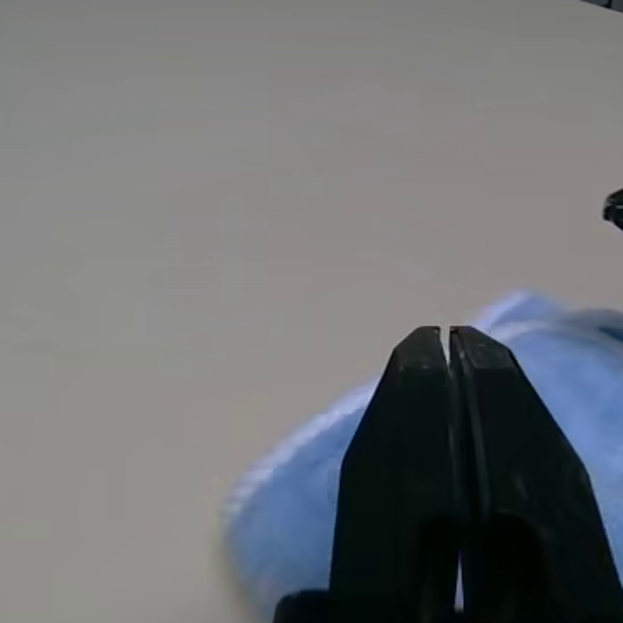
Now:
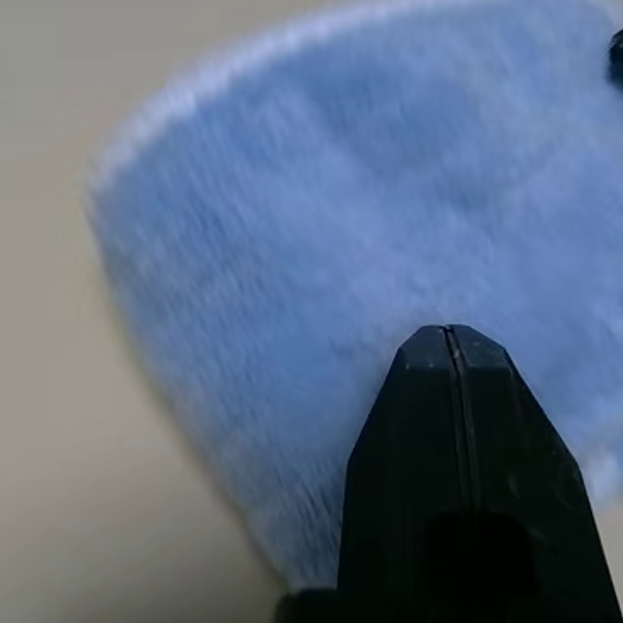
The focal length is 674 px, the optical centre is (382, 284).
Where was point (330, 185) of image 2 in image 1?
hidden
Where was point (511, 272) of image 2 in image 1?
hidden
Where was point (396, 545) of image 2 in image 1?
on the gripper
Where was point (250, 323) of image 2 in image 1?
hidden
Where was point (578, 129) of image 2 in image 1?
[591, 434]
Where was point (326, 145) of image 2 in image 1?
hidden
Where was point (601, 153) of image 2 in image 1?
[610, 453]
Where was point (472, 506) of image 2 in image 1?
on the gripper
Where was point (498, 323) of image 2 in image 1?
hidden
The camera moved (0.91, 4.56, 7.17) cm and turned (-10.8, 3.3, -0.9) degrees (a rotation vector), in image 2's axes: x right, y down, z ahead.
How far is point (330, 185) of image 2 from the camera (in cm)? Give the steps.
Same point in image 1: hidden, so can't triangulate
Depth ~ 13.6 cm
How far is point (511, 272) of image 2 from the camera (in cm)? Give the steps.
Same point in image 1: hidden, so can't triangulate
Depth ~ 14.1 cm
